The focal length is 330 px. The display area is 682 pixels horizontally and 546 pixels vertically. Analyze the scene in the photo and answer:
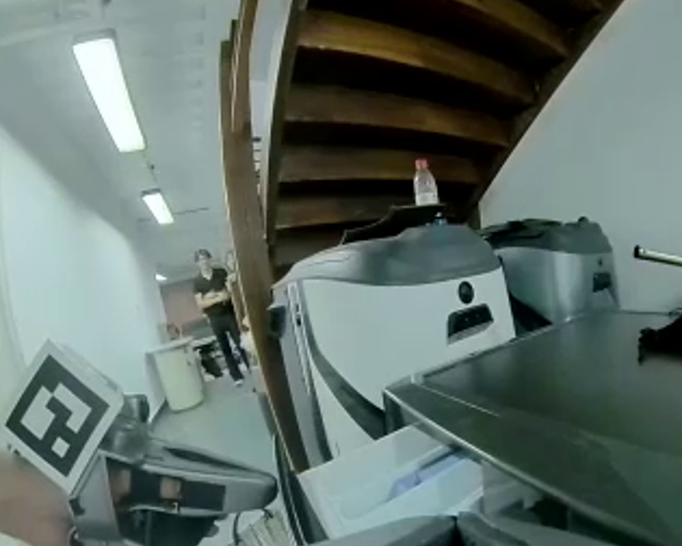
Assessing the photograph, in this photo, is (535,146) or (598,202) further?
(535,146)

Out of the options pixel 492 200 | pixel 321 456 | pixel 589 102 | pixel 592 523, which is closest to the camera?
pixel 592 523

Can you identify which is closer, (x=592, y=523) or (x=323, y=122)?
(x=592, y=523)

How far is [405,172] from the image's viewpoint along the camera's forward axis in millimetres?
1672

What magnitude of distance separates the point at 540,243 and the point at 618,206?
0.580 metres

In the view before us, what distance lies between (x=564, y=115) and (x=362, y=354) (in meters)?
1.519

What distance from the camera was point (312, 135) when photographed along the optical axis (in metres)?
1.431

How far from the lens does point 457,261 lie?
2.365ft

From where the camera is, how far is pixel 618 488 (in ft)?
0.338

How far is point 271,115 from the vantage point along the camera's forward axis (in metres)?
1.233

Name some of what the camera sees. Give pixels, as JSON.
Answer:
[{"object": "drawer", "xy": [379, 473]}]

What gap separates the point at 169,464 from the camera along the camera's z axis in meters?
0.204

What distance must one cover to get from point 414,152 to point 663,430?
1.725 meters

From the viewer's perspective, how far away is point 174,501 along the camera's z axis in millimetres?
192

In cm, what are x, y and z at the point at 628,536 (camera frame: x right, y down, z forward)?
(12.1, 11.6, 7.6)

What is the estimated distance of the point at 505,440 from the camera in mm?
190

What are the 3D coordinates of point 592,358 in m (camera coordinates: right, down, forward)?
(0.288, 0.091, 0.296)

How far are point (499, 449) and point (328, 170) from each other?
4.874 ft
